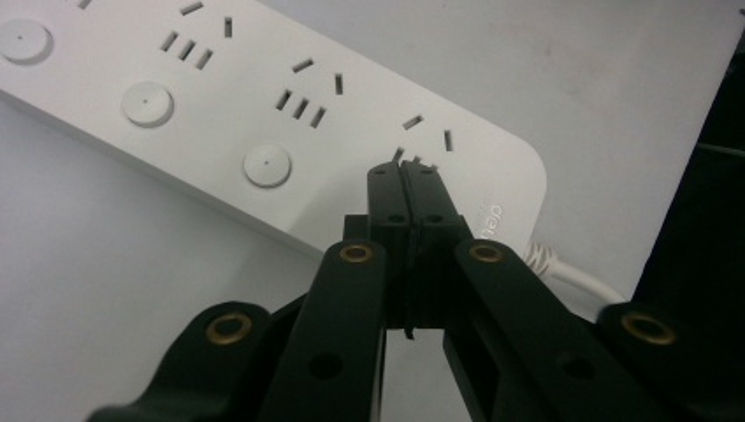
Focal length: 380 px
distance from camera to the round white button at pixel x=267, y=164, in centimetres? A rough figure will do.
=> Around 12 centimetres.
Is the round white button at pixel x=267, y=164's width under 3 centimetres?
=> Yes.
